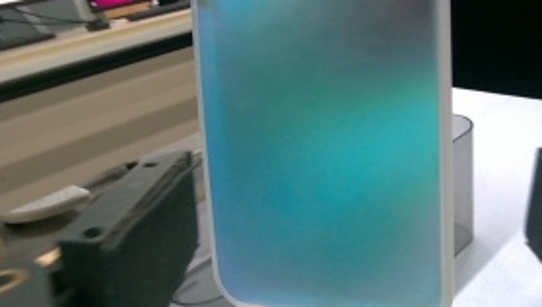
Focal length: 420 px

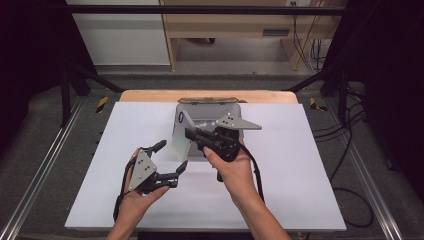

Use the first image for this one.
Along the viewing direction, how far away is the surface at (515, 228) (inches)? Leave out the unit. 12.3
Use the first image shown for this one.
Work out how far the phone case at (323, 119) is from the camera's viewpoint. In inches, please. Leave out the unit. 3.7
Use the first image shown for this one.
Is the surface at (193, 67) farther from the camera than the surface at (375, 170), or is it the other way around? surface at (193, 67)
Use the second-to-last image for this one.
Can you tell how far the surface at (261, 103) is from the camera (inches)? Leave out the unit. 4.0
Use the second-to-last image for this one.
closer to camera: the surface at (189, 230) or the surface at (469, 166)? surface at (189, 230)
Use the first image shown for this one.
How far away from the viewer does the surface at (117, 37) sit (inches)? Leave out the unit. 52.2
